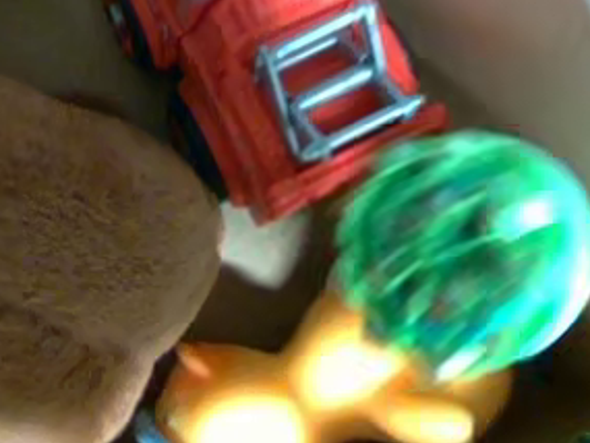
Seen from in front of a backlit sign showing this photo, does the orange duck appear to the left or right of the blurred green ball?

left

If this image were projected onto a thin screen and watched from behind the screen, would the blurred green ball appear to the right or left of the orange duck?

left

